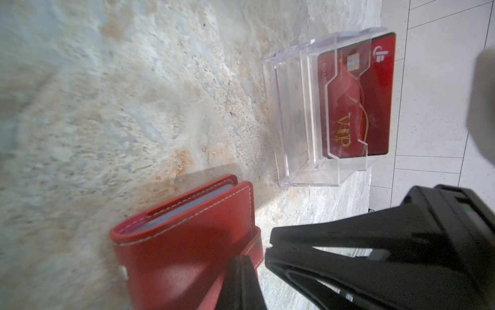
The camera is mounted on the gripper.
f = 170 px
- Left or right of the claw is the red credit card at pixel [356, 102]?
A. right
B. left
- A
- how much further does the gripper need to advance to be level with the red credit card at pixel [356, 102]
A. 13.3 cm
B. 8.8 cm
- B
